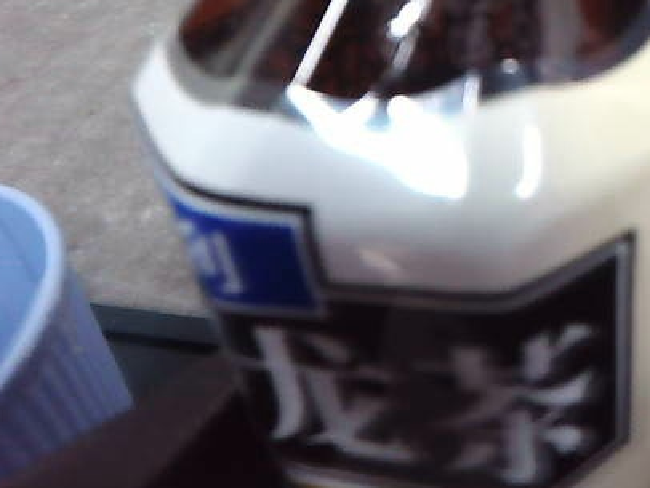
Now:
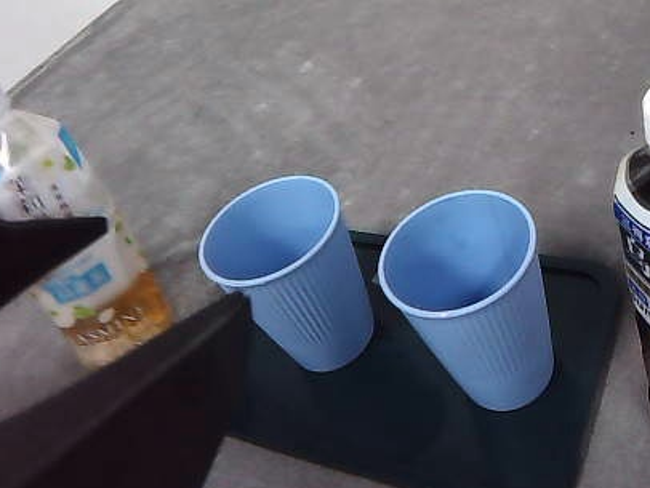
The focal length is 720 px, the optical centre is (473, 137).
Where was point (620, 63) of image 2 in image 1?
hidden
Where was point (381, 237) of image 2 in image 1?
out of view
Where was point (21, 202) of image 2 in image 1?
out of view
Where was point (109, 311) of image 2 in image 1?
out of view
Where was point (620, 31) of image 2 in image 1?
out of view
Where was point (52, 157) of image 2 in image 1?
out of view
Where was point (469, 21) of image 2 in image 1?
out of view
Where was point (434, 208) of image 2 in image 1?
out of view
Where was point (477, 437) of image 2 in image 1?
out of view
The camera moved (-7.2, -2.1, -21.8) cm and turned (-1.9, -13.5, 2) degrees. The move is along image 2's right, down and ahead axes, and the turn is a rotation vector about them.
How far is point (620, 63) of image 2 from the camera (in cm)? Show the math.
Same point in image 1: hidden, so can't triangulate
Depth by eye ≈ 62.3 cm
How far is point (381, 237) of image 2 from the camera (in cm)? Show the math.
Same point in image 1: out of view, so can't triangulate
Depth by eye ≈ 53.2 cm
